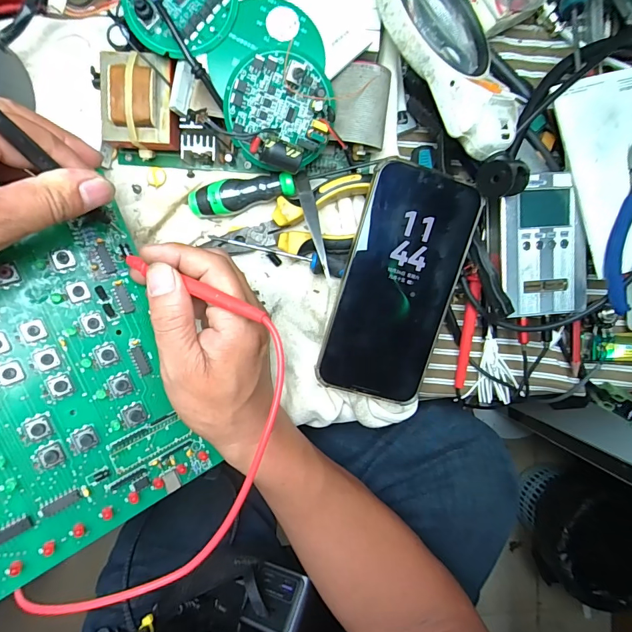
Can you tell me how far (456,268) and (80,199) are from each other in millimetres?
237

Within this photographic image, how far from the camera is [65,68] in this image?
0.290 m

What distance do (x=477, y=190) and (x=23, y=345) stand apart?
0.995 feet

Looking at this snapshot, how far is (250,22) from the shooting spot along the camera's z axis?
0.249m

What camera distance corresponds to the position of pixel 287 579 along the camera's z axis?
1.079 ft

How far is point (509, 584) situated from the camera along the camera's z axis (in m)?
1.064

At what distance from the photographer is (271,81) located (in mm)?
248

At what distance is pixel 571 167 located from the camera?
28.0 centimetres

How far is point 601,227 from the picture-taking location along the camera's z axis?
0.933 feet

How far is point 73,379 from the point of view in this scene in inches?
9.56

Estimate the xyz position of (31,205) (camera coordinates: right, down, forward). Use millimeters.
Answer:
(-134, -52, 183)

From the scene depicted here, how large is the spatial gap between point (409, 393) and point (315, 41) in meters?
0.247

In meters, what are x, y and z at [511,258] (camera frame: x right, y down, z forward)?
(0.141, -0.041, 0.283)

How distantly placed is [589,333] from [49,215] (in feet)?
1.259

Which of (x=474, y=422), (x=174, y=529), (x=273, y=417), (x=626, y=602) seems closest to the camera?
(x=273, y=417)

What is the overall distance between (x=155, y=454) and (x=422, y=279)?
21.9 centimetres

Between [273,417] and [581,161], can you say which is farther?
[581,161]

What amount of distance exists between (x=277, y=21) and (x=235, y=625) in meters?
0.464

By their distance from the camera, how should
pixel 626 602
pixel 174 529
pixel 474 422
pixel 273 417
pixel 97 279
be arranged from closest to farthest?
pixel 273 417, pixel 97 279, pixel 474 422, pixel 174 529, pixel 626 602

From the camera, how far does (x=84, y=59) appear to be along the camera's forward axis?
0.289m

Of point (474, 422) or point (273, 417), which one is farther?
point (474, 422)

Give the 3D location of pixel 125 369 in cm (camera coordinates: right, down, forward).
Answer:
(-12.6, 3.6, 25.8)

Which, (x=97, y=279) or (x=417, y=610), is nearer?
(x=97, y=279)
